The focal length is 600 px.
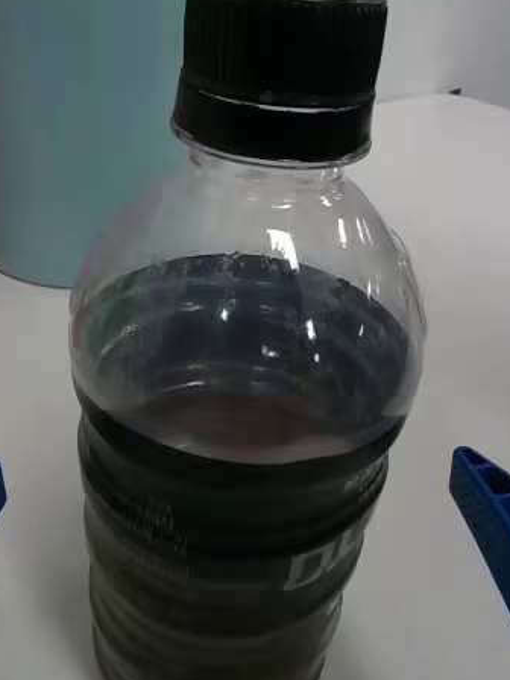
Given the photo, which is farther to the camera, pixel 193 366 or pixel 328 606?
pixel 328 606

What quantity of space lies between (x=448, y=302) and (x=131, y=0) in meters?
0.25

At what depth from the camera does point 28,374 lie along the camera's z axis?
284mm

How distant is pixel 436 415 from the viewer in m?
0.29

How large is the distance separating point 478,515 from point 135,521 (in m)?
0.07

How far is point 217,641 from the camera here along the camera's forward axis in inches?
4.98

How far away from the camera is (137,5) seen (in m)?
0.26

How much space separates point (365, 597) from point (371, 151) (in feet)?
1.59

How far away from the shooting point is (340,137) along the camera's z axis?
0.09 metres

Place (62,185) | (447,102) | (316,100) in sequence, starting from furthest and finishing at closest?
(447,102) → (62,185) → (316,100)

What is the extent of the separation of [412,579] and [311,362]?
0.496 feet

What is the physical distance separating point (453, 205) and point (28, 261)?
346 mm

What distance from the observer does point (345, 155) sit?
0.09 m

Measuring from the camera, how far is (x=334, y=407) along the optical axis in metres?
0.10

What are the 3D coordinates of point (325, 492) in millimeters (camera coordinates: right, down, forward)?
(12, 26, 105)

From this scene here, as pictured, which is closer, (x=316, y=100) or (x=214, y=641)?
(x=316, y=100)

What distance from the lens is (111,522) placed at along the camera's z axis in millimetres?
117

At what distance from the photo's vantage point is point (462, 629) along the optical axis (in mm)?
201

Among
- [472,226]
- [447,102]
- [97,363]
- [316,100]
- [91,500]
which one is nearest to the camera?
[316,100]

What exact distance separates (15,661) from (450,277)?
329 mm

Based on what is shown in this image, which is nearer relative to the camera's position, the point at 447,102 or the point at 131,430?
the point at 131,430

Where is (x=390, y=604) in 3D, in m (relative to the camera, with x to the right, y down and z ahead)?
(0.045, 0.088, 0.206)

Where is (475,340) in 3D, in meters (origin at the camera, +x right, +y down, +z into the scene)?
(0.125, 0.000, 0.342)
